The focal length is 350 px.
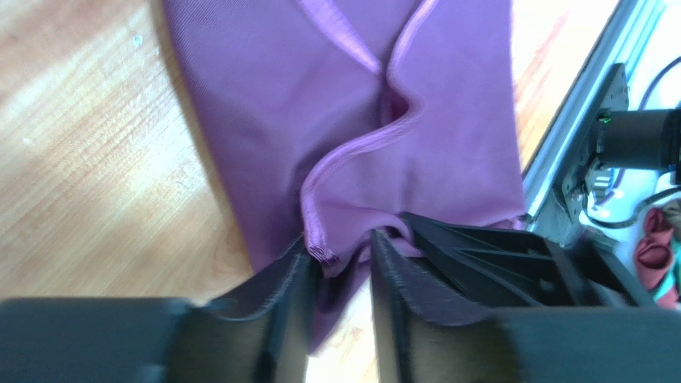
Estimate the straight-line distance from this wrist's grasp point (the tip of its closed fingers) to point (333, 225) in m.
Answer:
0.010

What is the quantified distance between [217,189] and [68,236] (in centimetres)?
5.2

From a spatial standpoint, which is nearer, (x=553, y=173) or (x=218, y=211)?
(x=218, y=211)

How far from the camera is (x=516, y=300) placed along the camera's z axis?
140mm

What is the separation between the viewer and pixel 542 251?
6.79 inches

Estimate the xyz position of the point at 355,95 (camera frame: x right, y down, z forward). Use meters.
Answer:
(0.005, -0.051, 0.177)

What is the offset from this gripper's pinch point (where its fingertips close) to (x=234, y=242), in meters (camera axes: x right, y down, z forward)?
(-0.048, 0.002, 0.003)

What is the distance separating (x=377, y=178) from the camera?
19.2 centimetres

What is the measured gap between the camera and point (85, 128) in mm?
115

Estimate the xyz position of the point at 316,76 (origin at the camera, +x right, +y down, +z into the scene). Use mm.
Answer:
(-14, -56, 164)

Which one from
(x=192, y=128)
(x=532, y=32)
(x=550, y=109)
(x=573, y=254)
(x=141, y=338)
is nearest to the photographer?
(x=141, y=338)

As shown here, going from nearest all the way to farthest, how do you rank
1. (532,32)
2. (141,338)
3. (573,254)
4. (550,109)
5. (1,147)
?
(141,338) < (1,147) < (573,254) < (532,32) < (550,109)

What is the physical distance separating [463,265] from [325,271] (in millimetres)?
66

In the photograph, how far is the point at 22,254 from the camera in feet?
0.360

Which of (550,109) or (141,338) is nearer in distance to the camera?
(141,338)

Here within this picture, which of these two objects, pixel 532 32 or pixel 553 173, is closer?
pixel 532 32

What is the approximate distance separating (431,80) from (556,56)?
188mm

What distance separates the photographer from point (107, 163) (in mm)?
120

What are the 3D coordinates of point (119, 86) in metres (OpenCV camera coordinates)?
(-0.079, -0.038, 0.119)

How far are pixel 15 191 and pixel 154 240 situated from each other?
43 mm

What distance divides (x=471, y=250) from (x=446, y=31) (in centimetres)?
13.8

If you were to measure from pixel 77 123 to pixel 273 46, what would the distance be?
0.079 m

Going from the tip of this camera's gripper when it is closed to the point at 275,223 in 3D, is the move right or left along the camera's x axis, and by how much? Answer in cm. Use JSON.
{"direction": "left", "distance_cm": 3.1}

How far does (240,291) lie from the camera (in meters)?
0.081

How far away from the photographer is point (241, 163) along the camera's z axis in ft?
0.474

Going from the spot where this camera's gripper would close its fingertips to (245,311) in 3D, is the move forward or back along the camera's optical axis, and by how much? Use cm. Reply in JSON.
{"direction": "back", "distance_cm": 8.5}

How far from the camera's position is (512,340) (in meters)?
0.031
